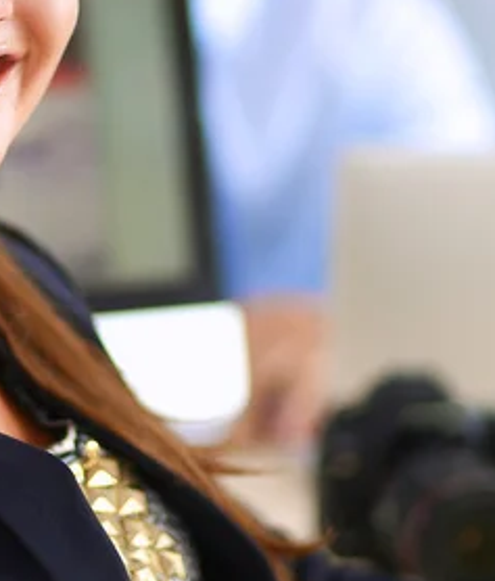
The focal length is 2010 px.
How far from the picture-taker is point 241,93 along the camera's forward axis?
9.72ft

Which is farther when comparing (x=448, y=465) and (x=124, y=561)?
(x=448, y=465)

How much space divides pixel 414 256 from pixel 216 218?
155 millimetres

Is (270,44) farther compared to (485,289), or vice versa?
(270,44)

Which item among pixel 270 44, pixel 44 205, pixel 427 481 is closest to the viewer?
pixel 427 481

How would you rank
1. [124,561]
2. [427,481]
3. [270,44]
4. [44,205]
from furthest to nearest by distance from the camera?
[270,44] > [44,205] > [427,481] > [124,561]

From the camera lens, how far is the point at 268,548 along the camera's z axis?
0.93m

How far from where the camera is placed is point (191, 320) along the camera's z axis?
1396 mm

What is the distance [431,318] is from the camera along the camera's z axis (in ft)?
4.85

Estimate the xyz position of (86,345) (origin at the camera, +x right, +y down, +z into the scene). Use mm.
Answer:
(-73, 25, 916)

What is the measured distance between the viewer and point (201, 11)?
2.87 meters

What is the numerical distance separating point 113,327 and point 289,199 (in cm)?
150

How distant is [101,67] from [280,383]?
0.47 meters

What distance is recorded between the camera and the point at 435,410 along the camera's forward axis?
3.88 feet

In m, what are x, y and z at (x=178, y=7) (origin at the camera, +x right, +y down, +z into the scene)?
(-0.05, -0.20, 1.40)

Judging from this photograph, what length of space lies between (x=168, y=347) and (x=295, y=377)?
0.40 meters

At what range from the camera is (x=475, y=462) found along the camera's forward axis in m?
1.15

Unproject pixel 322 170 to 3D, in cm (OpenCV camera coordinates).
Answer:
(11, -17, 282)

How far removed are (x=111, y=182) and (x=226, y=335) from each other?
135 mm

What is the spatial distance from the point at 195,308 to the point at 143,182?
0.31 ft

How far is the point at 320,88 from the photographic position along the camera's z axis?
9.21 feet

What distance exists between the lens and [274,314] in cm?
183

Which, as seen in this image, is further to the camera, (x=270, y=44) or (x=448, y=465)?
(x=270, y=44)
